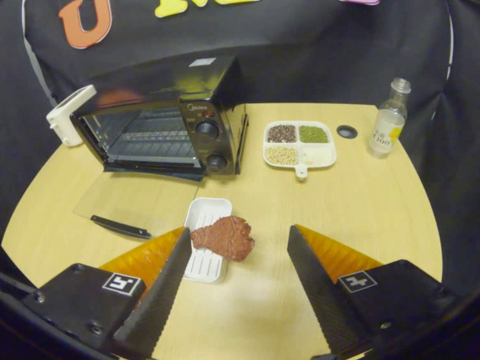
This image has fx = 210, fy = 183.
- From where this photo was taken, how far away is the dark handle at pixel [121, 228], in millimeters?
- 278 mm.
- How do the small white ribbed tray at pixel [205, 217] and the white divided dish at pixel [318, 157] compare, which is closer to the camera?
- The small white ribbed tray.
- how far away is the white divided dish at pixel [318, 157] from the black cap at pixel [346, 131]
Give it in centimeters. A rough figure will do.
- 13 cm.
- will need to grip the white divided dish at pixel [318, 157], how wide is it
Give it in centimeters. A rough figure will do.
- 15 cm.
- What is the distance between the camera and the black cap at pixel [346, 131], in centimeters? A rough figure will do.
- 44 cm.
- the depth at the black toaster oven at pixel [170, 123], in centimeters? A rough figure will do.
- 49 cm.
